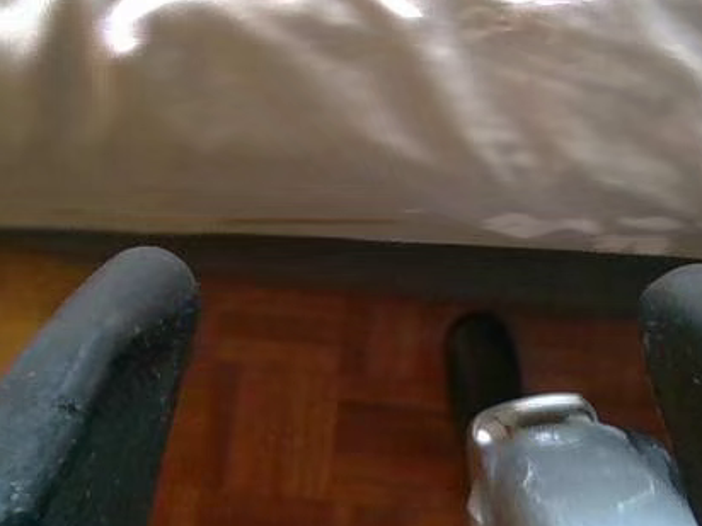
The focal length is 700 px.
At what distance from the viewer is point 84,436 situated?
6.4 centimetres

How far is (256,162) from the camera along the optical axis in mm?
311

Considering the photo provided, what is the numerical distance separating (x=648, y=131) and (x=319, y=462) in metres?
0.539

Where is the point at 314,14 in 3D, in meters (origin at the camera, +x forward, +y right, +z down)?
(0.272, -0.015, -0.099)

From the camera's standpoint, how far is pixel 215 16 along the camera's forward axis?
0.274 meters

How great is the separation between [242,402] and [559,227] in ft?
1.609

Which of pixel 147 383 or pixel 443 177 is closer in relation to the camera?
pixel 147 383

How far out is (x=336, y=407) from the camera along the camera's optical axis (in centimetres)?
71.7

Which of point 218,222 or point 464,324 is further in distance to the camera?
point 464,324

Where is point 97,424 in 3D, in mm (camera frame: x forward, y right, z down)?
(67, -25, 16)

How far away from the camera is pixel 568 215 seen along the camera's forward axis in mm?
300

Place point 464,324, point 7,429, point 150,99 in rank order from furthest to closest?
point 464,324 → point 150,99 → point 7,429

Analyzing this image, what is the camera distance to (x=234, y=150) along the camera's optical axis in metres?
0.307

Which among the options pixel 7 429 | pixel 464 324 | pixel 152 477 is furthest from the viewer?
pixel 464 324

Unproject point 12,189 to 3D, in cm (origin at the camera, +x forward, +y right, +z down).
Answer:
(34.6, -17.0, -3.7)

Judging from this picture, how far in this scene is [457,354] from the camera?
27.54 inches

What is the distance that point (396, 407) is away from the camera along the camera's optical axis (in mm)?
715

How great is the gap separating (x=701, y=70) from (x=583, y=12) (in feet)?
0.167

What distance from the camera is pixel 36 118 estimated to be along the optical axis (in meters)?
0.304

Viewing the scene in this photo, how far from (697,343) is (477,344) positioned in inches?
24.44

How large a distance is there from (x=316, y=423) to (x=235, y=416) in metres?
0.085

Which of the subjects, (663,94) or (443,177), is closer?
(663,94)

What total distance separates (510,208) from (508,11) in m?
0.088
